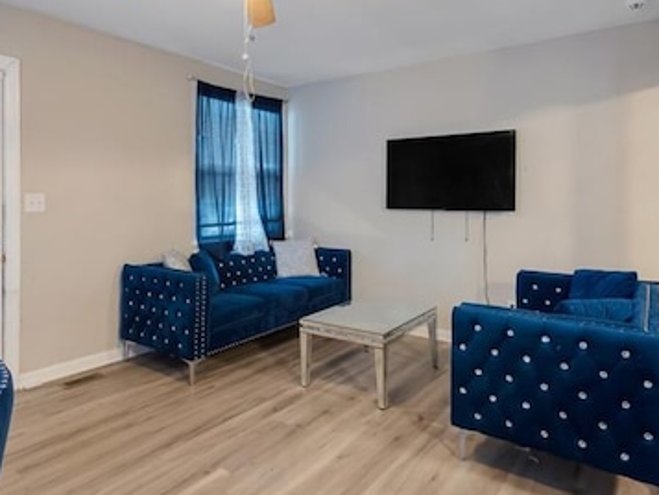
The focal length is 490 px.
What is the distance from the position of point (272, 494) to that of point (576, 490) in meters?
1.35

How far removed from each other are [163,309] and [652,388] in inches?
111

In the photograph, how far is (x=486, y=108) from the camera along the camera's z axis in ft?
14.0

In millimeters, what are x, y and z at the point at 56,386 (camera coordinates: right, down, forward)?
(-1882, 942, 3299)

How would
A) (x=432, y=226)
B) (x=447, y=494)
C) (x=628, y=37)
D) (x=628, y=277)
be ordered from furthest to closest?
(x=432, y=226)
(x=628, y=37)
(x=628, y=277)
(x=447, y=494)

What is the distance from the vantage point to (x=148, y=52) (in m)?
3.81

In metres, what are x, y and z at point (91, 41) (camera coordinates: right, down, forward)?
(-1.80, -1.55, 3.40)

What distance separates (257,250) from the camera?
4733mm

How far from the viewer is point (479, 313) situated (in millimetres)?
2354

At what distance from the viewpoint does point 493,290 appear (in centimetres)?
435

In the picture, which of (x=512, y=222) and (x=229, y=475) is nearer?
(x=229, y=475)

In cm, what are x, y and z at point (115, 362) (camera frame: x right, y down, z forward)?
(-168, 88, 378)

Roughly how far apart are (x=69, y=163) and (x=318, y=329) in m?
2.15

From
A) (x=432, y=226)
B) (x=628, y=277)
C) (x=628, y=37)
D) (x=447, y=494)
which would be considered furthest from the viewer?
(x=432, y=226)

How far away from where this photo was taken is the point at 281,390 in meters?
3.38

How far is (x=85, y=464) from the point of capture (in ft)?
7.91

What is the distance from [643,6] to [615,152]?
1016 mm

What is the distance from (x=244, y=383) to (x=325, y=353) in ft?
2.94

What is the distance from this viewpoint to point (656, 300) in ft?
9.44

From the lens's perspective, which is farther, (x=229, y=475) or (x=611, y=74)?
(x=611, y=74)

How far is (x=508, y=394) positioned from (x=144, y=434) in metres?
1.89

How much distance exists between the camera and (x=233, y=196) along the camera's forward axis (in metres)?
4.73

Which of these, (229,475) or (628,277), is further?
(628,277)
